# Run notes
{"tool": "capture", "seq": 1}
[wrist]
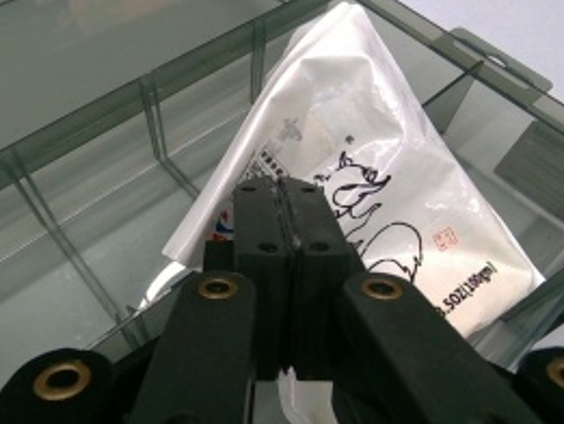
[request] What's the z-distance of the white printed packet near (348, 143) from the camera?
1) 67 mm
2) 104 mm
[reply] 2
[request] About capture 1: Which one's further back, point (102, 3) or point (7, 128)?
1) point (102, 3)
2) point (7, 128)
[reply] 1
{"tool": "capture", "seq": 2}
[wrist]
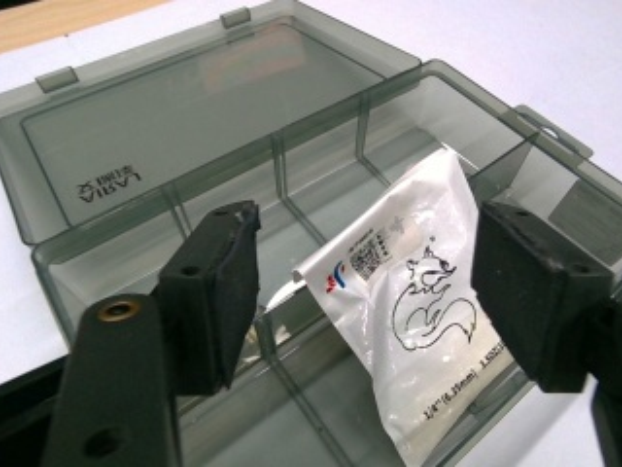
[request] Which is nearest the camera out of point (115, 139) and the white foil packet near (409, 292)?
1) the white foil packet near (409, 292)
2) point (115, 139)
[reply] 1
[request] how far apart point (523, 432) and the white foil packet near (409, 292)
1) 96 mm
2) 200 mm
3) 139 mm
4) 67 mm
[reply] 4
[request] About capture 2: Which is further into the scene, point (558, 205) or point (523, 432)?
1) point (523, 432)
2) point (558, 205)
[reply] 2
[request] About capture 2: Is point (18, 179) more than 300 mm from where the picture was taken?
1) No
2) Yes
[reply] 1
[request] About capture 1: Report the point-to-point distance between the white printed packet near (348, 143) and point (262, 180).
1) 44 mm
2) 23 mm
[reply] 2
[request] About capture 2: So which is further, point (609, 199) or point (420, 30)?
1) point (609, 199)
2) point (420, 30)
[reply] 2
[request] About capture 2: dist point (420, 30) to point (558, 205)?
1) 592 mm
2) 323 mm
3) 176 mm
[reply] 3
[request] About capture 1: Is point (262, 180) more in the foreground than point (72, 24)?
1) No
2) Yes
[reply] 2
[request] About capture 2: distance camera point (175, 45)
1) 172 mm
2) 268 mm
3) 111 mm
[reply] 2
